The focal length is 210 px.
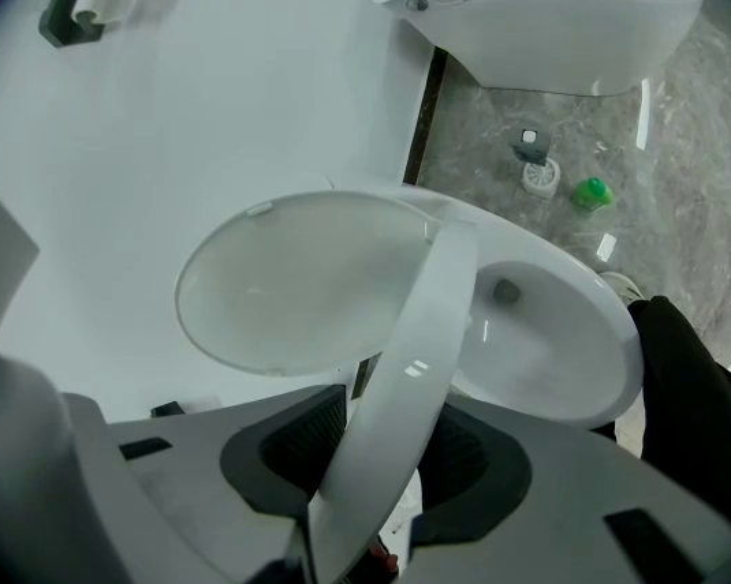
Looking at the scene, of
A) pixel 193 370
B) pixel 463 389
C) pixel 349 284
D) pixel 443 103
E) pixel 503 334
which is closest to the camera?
pixel 349 284

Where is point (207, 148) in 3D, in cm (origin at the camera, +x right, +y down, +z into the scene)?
(-33.5, -29.7, 31.9)

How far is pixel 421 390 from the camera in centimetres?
8.4

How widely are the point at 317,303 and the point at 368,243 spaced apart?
124 mm

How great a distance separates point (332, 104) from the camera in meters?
0.426

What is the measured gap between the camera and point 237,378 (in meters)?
0.669

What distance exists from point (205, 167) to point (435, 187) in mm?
742

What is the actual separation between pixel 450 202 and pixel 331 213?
0.768 feet

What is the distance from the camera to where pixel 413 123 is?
607 millimetres

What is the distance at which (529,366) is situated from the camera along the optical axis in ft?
1.277

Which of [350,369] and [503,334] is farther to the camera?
[350,369]

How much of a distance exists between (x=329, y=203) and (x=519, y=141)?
32.7cm

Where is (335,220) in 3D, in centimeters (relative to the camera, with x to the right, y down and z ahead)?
(-4.1, -9.5, 26.5)

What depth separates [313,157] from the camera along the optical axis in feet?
1.590

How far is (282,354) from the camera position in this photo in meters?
0.341

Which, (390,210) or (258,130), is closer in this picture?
(390,210)

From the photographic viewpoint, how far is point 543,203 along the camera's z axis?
47.9 cm

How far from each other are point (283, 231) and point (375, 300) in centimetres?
21.1

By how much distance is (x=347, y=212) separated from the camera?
266 mm

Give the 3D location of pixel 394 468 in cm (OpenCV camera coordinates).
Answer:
(1.1, 7.5, 7.1)

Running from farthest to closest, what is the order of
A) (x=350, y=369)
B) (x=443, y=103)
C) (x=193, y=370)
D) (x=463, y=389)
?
(x=350, y=369) > (x=443, y=103) > (x=193, y=370) > (x=463, y=389)

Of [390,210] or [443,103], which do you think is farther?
[443,103]

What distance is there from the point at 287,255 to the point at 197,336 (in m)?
0.176
